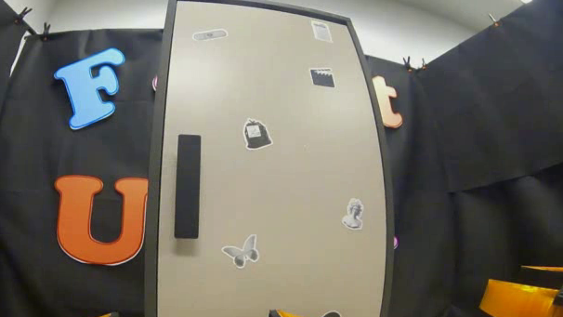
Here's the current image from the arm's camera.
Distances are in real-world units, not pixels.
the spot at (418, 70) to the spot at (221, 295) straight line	128.9 cm
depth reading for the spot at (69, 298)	58.0 cm
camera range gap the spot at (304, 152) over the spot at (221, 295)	8.4 cm
